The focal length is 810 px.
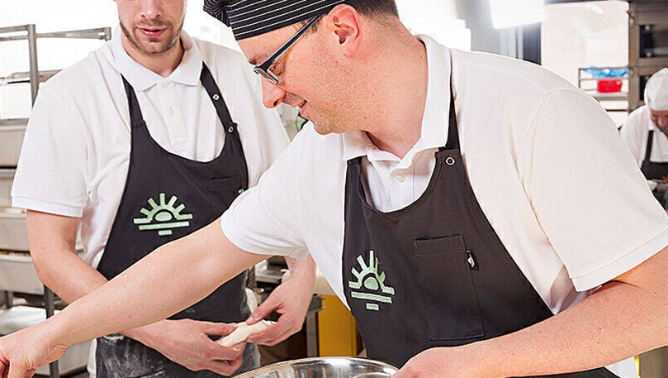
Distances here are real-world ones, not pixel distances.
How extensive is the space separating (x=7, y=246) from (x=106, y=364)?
112cm

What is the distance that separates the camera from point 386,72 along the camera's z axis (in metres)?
1.20

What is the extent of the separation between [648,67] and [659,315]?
544cm

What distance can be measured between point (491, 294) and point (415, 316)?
132mm

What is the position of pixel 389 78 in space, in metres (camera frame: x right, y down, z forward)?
(0.08, -0.16, 1.21)

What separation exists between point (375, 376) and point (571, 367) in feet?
0.96

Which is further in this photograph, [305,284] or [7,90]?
[7,90]

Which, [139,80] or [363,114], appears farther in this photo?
[139,80]

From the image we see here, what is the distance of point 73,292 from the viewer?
1.88 m

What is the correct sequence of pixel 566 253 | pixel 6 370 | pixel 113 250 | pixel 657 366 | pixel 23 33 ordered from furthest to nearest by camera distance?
pixel 23 33
pixel 657 366
pixel 113 250
pixel 6 370
pixel 566 253

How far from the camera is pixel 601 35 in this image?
739 cm

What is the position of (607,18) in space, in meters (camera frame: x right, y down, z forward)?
(2.41, -1.50, 7.35)

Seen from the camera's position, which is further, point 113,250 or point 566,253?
point 113,250

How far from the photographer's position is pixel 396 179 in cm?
129

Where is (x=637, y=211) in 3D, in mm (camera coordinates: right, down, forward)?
(383, 28, 1050)

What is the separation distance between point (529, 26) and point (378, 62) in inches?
267

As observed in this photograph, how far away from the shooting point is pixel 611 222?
105 centimetres

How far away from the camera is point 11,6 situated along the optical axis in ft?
16.0

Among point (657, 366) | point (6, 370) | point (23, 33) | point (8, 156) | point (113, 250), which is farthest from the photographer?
point (23, 33)

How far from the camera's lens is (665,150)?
16.6 feet

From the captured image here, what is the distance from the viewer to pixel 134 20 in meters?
1.96

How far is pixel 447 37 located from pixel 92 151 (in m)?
5.36

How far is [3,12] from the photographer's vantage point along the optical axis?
483 centimetres
